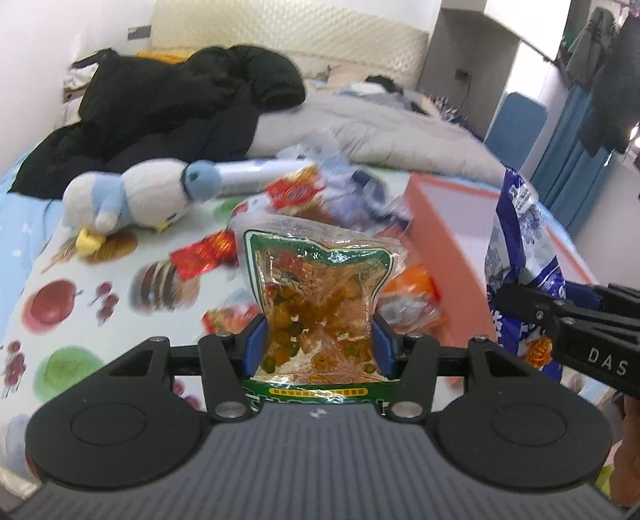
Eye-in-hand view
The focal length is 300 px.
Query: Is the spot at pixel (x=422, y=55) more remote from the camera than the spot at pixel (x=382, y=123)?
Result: Yes.
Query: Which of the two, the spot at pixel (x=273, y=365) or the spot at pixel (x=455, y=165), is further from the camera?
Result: The spot at pixel (x=455, y=165).
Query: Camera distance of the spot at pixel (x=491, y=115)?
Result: 167.9 cm.
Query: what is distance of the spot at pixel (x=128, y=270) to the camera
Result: 37.5 cm.
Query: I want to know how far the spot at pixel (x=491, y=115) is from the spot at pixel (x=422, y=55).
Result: 64.9 cm.
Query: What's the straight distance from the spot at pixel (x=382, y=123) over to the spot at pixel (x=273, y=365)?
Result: 90.7 cm.
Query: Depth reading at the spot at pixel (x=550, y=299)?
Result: 12.8 cm.
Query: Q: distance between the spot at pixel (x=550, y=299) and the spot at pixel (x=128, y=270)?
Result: 47.7 cm.
